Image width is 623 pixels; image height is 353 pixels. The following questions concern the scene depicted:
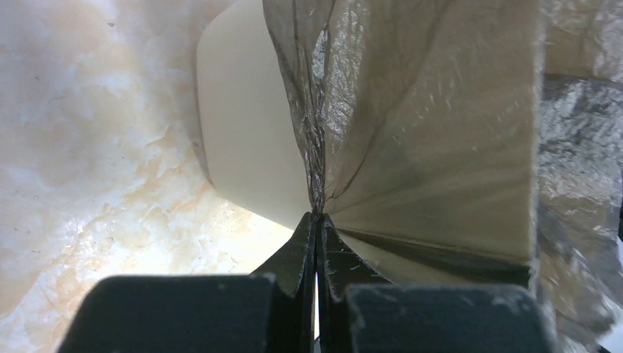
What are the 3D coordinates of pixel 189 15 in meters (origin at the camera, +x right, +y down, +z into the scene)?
(-0.110, -0.139, 0.273)

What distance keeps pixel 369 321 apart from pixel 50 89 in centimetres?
27.4

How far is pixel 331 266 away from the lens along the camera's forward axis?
0.084 meters

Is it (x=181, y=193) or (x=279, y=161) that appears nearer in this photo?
(x=279, y=161)

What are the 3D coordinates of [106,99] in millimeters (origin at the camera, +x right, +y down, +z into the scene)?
(-159, -58, 238)

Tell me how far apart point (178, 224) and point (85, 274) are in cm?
7.5

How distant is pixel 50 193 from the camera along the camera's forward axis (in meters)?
0.221

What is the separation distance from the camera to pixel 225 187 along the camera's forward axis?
0.283 meters

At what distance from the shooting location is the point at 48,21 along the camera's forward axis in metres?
0.212

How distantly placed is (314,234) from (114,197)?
0.208m

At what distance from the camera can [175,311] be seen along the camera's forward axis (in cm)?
3.1

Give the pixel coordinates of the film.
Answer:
(426, 147)

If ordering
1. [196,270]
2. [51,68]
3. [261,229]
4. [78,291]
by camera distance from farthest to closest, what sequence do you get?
[261,229] > [196,270] > [78,291] > [51,68]

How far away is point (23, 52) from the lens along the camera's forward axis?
0.674ft

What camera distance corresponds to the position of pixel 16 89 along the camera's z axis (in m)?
0.205

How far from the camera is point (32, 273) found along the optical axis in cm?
21.9

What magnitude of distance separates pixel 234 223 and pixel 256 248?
40 mm

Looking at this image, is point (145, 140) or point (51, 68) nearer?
point (51, 68)
